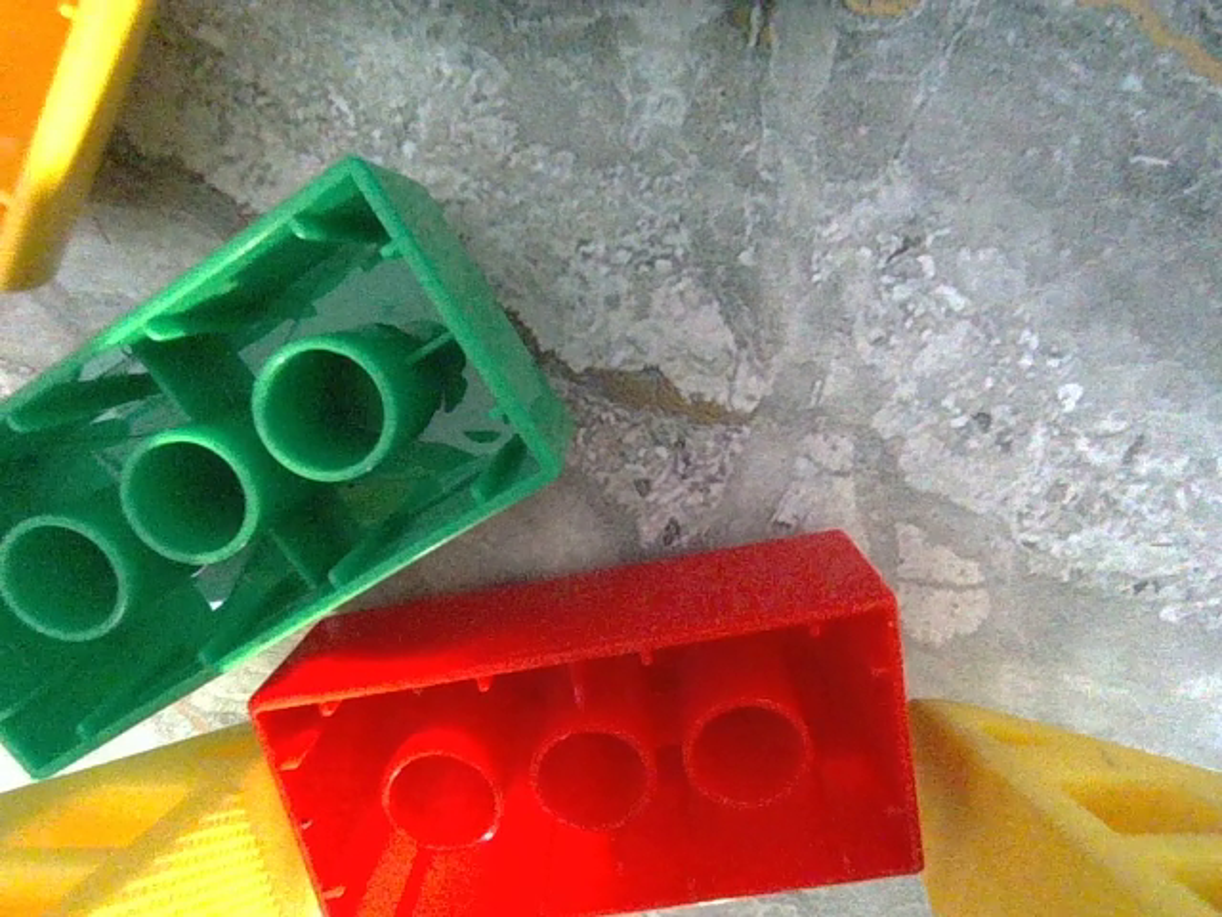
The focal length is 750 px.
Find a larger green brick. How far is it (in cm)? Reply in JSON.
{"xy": [329, 400], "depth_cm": 7.5}
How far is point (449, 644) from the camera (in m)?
0.078
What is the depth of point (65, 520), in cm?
6.9
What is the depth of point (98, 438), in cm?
8.4
